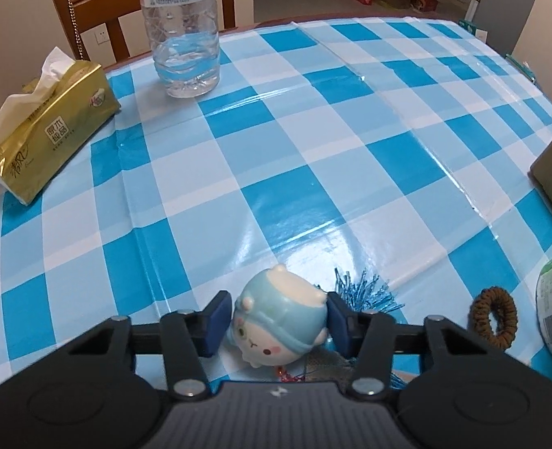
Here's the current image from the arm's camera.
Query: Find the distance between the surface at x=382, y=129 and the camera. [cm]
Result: 25.4 centimeters
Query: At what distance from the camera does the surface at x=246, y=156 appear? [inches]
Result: 9.2 inches
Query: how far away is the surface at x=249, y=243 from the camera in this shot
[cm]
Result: 19.7 centimeters
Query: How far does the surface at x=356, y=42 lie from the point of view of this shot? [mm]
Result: 341 millimeters
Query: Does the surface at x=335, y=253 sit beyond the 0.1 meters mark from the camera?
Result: yes
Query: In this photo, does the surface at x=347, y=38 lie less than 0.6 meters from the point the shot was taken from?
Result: yes
